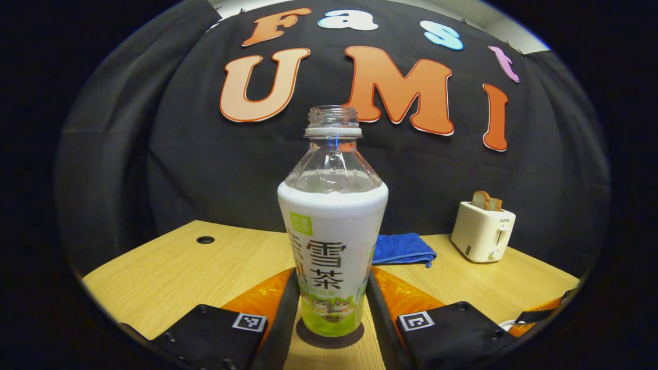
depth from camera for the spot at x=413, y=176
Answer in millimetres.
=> About 501 millimetres.
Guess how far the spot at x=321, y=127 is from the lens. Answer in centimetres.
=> About 8.6 centimetres.
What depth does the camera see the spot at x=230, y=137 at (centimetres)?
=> About 47.5 centimetres.
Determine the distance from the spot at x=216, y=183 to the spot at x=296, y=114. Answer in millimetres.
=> About 340 millimetres.
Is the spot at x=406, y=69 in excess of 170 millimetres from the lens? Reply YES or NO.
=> YES.
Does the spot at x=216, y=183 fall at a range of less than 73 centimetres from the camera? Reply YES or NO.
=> YES.
